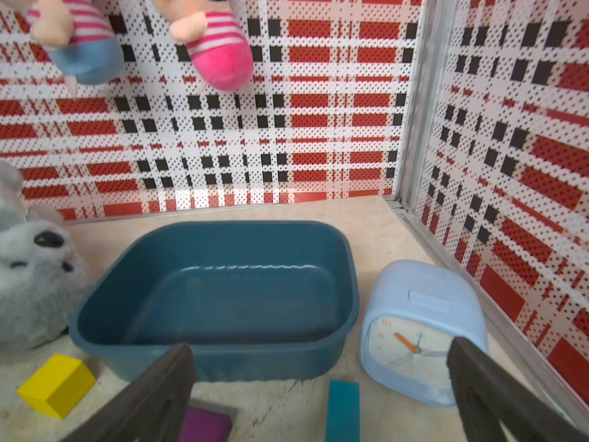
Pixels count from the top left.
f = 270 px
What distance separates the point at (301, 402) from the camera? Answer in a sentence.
The camera is 0.233 m from the point at (301, 402).
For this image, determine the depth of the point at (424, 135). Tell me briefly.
About 0.483 m from the camera.
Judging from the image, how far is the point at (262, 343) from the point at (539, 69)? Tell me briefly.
Estimated: 0.413 m.
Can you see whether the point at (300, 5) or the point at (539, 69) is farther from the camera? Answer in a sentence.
The point at (300, 5), it's more distant.
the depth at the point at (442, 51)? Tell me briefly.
Estimated at 0.415 m.
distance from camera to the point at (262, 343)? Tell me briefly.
0.274 m, roughly.
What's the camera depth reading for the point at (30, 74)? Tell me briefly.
Estimated at 0.419 m.
